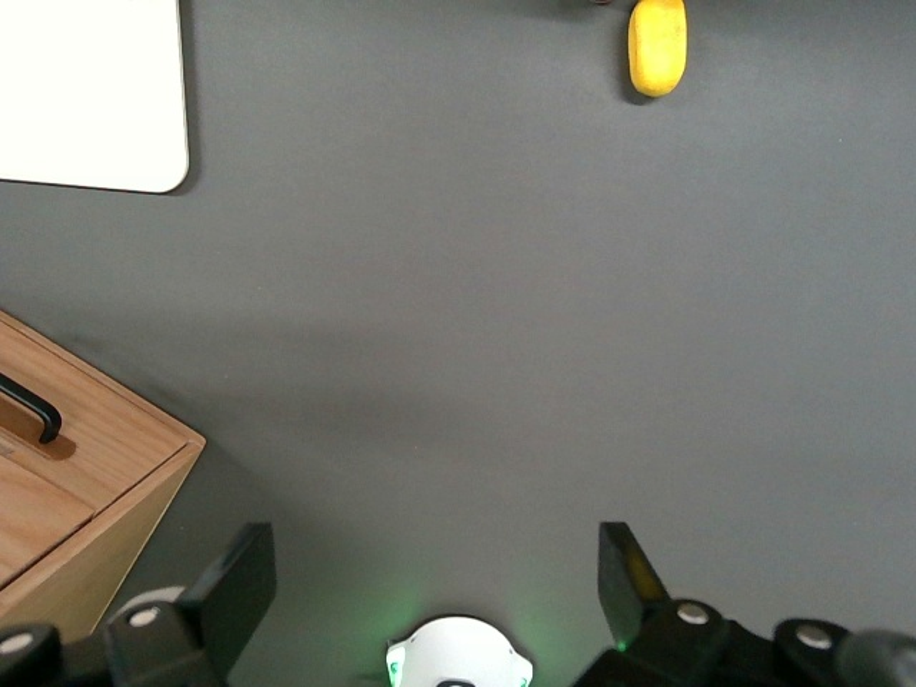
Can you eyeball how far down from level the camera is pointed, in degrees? 73 degrees.
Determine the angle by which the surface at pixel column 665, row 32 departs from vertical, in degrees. 85 degrees.
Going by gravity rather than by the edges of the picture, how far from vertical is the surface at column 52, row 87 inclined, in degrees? 90 degrees.
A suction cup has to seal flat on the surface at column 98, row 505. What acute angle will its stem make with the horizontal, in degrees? 1 degree.
